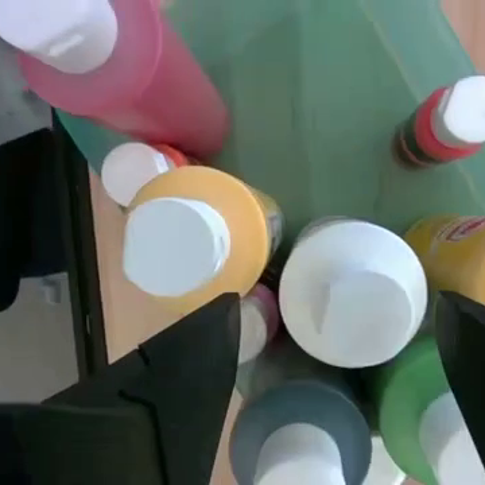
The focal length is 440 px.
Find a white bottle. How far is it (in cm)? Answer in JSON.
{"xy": [354, 287], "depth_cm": 12.0}
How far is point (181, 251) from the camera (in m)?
0.118
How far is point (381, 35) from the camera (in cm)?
27.3
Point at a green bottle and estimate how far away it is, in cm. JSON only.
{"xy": [421, 419], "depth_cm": 14.3}
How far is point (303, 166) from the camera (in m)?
0.278
